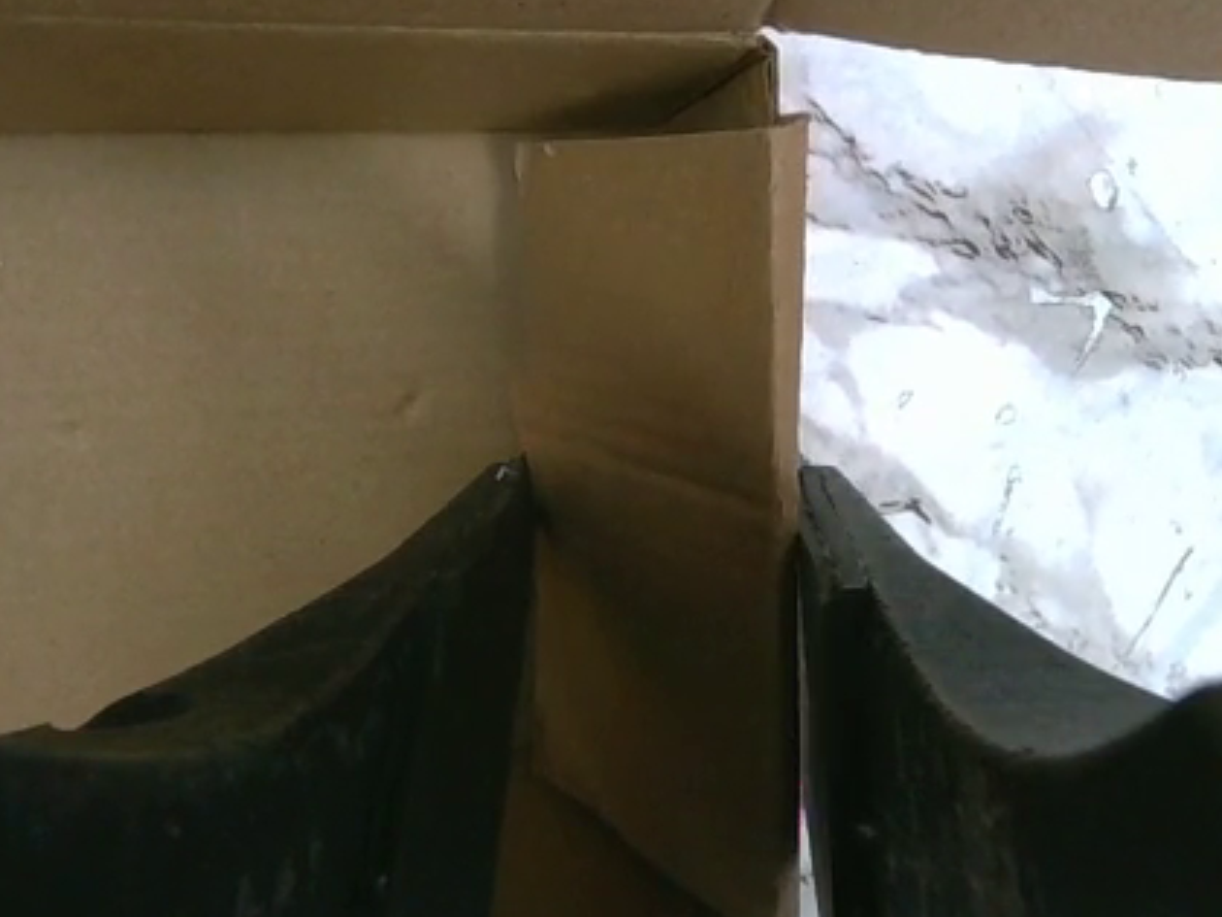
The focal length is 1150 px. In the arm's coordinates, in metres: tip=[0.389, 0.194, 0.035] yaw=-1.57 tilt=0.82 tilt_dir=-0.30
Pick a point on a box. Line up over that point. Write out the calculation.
Box: at (286, 147)
Spot straight below the gripper: (657, 483)
Offset right in the picture ≈ -0.044 m
Offset up in the picture ≈ 0.043 m
Picture right, in the arm's axes = (cos(yaw), sin(yaw)) = (cos(-1.57), sin(-1.57)) = (0.001, -1.000)
Picture up, in the arm's axes = (-sin(yaw), cos(yaw)) = (1.000, 0.001)
Move = offset right · picture right + offset up · picture up = -0.044 · (0.001, -1.000) + 0.043 · (1.000, 0.001) = (0.043, 0.044) m
New position = tip + move = (0.389, 0.194) + (0.043, 0.044) = (0.432, 0.238) m
Distance to move = √(0.043² + 0.044²) = 0.062 m
Lined up already (within 0.02 m)? 0.062 ≥ 0.02, so no
